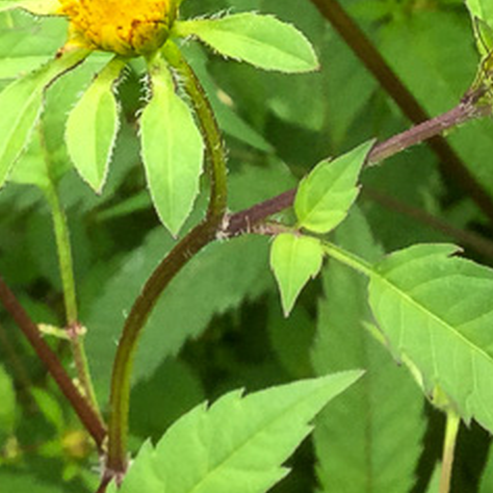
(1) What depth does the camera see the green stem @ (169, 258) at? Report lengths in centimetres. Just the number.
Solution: 17.0
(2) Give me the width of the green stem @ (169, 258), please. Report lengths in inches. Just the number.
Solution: 0.1
